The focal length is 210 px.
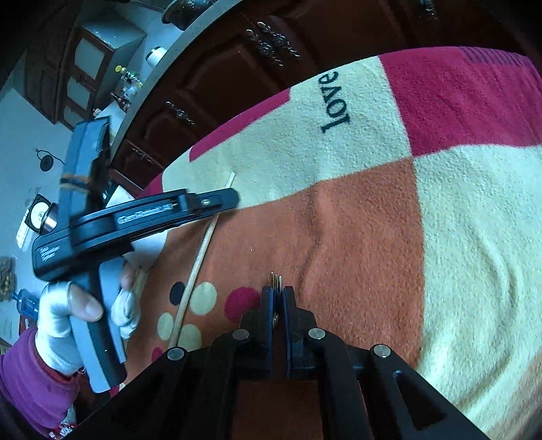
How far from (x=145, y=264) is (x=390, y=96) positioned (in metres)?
0.360

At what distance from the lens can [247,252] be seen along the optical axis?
168 millimetres

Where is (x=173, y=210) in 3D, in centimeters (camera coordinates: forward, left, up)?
(12.1, 6.2, 1.9)

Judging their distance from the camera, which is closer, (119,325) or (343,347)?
(343,347)

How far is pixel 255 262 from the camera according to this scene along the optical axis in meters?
0.158

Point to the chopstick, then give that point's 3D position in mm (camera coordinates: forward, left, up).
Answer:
(196, 271), at (193, 73, -30)

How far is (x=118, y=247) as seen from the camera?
10.3 centimetres

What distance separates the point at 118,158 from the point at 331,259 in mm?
1286

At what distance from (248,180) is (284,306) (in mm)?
137

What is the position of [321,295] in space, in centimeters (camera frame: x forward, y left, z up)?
(11.4, -2.8, -3.2)

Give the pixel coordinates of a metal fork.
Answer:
[275,279]

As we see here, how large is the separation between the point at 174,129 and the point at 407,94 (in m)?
0.838

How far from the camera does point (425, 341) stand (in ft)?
0.225

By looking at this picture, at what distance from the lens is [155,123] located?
2.154 ft

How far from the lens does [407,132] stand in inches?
3.99

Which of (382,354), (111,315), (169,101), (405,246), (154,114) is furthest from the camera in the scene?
(154,114)

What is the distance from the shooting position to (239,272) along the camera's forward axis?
0.537 feet

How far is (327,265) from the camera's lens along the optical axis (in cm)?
12.0
